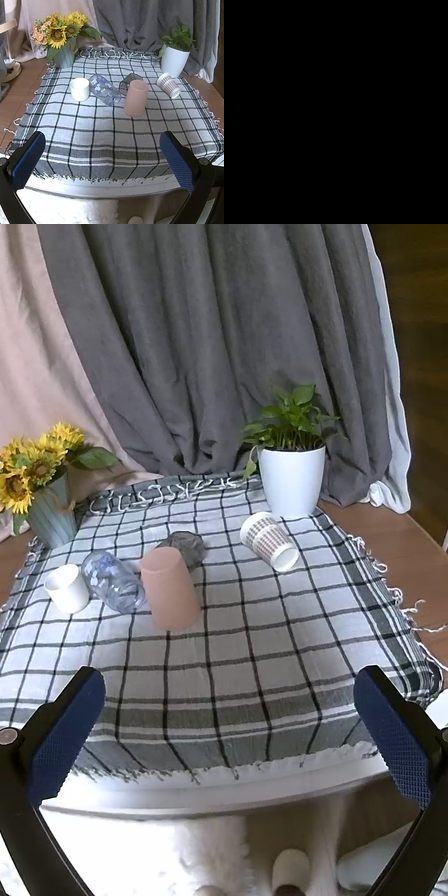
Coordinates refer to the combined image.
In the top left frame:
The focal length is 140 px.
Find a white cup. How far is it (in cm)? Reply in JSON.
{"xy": [80, 89], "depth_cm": 45.5}
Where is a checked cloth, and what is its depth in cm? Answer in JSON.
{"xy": [104, 138], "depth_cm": 38.1}
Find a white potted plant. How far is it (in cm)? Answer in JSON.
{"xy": [176, 59], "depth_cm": 57.5}
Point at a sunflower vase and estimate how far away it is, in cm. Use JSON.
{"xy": [64, 40], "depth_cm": 50.6}
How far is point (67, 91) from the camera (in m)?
0.535
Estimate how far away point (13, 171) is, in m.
0.058
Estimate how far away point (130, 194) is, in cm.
50.2
